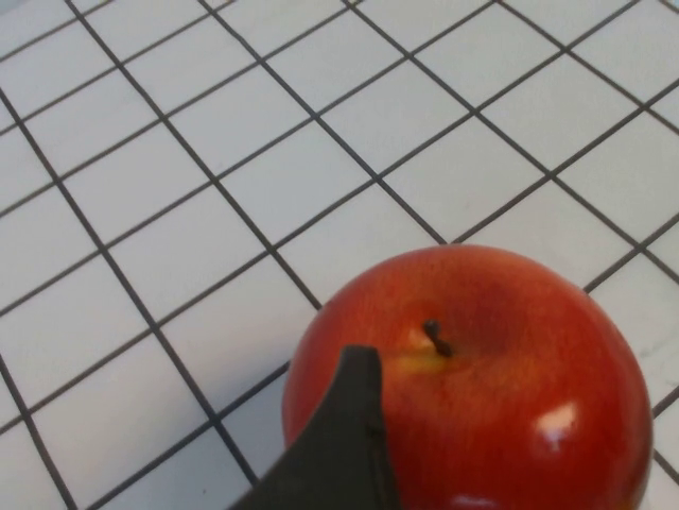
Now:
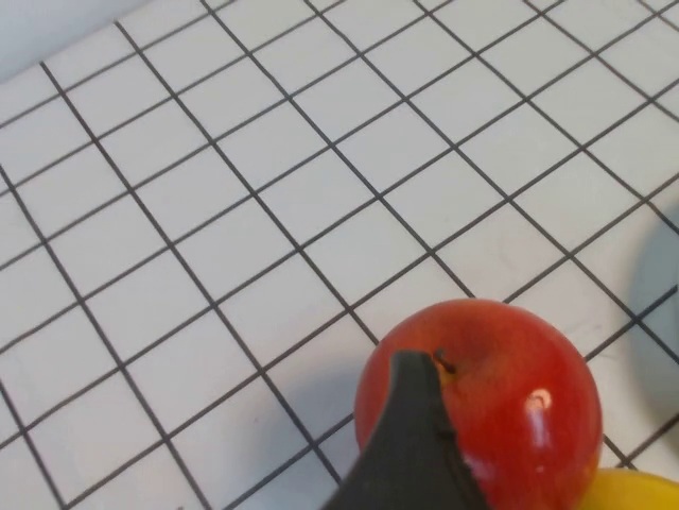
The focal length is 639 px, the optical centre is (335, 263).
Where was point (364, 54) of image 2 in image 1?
[355, 6]
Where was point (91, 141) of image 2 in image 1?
[15, 124]
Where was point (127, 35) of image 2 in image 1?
out of view
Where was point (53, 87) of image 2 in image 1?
out of view
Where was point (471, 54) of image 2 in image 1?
[491, 0]
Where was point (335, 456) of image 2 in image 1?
out of view
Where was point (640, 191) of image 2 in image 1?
out of view
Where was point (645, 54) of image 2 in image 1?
out of view
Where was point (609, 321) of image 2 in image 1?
out of view
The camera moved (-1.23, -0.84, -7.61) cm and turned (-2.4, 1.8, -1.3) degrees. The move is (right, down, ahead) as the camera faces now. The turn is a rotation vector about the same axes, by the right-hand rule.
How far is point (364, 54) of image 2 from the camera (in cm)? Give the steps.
Match in image 1: (355, 6)
Lens distortion: small
Corrected for the turn = (355, 6) rotated by (2.4, -1.8, 1.3) degrees = (341, -25)
Parallax in y = -25 - 54 = -79 px
Pixels from centre = -25 - 263 = -288 px
Depth = (focal length * move down - pixels from centre * move ahead) / parallax = (639 * (-0.84) - (-288) * (-7.61)) / (-79) = (-536.76 - 2191.68) / (-79) = -2728.44 / (-79) = 34.5 cm
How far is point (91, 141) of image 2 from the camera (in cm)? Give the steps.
Match in image 1: (15, 124)
Lens distortion: small
Corrected for the turn = (15, 124) rotated by (2.4, -1.8, 1.3) degrees = (-10, 85)
Parallax in x = -10 - 91 = -101 px
Pixels from centre = -10 - 335 = -345 px
Depth = (focal length * move right - pixels from centre * move ahead) / parallax = (639 * (-1.23) - (-345) * (-7.61)) / (-101) = (-785.97 - 2625.45) / (-101) = -3411.42 / (-101) = 33.8 cm
